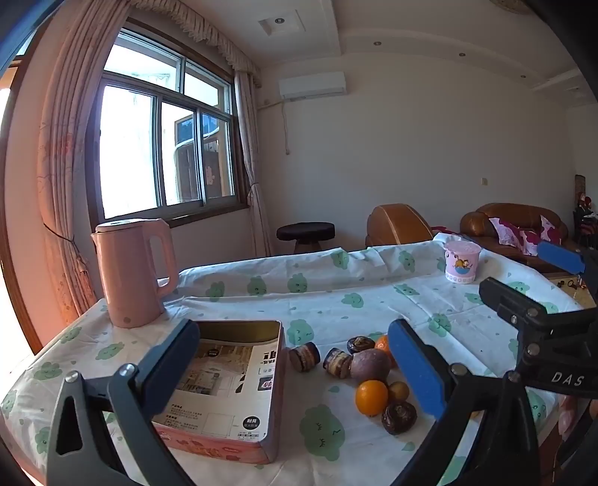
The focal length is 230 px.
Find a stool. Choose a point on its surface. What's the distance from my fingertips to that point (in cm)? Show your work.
Where the fingertips would meet: pixel (292, 315), depth ≈ 13.1 cm
Stool: pixel (305, 235), depth ≈ 215.6 cm
Ahead = object depth − fingertip depth = 215.6 − 13.1 = 202.5 cm
Right of the fingertips ≈ 12.7 cm
Down from the fingertips ≈ -22.8 cm
Total distance = √(ahead² + right² + down²) = √(202.5² + 12.7² + (-22.8)²) = 204.2 cm
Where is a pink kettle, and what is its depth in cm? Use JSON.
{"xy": [133, 272], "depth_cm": 37.6}
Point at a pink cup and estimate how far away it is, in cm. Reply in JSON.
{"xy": [461, 265], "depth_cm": 42.1}
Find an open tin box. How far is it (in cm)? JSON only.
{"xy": [232, 378], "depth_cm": 26.1}
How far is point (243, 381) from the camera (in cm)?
25.4
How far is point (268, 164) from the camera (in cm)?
256.5
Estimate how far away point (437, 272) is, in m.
0.504
